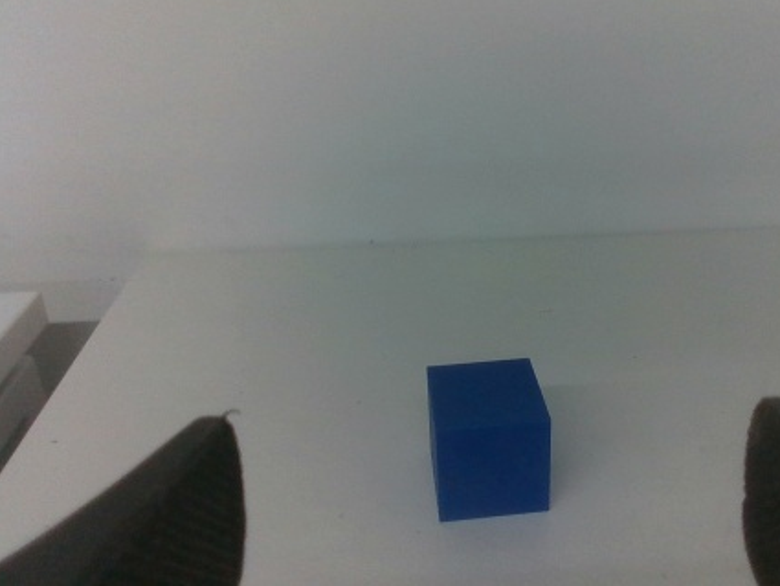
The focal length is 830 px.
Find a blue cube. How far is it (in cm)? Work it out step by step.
Position in the image: (489, 410)
Edge pixels: (484, 362), (497, 515)
Size in pixels = √((497 - 484)² + (515 - 362)²) = 154 px
Actual size ≈ 6.9 cm
Distance from the camera = focal length × actual size / size in pixels = 830 × 6.9 / 154 = 37.2 cm
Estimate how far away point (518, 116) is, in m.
0.601
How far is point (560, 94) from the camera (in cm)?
59.5
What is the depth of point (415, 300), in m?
0.558
